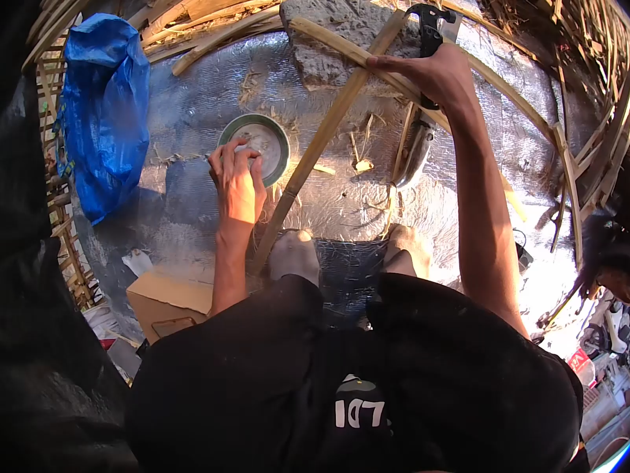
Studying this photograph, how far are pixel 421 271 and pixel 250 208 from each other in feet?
1.065

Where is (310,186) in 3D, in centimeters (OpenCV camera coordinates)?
(-0.8, -8.6, 41.3)

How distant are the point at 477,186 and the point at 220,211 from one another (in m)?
0.348

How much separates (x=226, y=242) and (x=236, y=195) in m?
0.074

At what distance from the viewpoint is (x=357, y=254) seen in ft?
1.466

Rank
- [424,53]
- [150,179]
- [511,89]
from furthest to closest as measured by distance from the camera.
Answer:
[150,179] > [511,89] > [424,53]

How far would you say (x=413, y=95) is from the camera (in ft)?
0.861

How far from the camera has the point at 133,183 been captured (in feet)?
1.262

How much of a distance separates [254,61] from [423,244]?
0.455 meters

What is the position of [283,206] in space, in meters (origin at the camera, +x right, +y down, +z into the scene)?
(-0.046, -0.044, 0.354)

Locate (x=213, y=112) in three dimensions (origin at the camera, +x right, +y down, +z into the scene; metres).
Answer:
(-0.191, -0.228, 0.377)

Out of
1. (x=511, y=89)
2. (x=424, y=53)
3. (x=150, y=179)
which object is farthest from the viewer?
(x=150, y=179)

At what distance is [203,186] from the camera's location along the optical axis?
1.427ft

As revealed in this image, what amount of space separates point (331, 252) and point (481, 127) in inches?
13.19

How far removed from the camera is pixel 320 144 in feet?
1.018

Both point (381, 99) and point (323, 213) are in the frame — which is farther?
point (323, 213)

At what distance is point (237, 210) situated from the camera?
0.348m

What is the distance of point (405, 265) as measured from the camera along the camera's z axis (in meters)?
0.393

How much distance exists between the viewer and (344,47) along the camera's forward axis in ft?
0.789

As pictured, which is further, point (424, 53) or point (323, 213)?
point (323, 213)

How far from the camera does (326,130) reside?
300 mm

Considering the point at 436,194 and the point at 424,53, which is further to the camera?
the point at 436,194

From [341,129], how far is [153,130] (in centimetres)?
38.8
